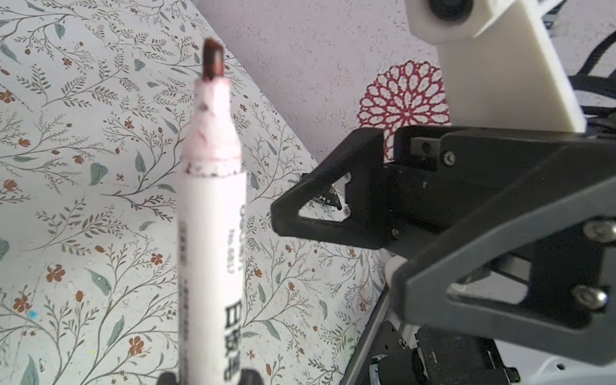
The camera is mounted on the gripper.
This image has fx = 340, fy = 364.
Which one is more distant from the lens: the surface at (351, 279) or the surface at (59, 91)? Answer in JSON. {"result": "surface at (351, 279)"}
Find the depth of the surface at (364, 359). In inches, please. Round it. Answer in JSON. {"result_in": 20}
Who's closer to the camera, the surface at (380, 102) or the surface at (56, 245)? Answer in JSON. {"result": "surface at (56, 245)"}
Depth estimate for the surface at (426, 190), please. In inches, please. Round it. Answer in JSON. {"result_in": 8}
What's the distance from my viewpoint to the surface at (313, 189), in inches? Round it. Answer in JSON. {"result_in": 7}
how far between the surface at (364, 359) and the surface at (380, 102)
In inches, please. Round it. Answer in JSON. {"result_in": 17}
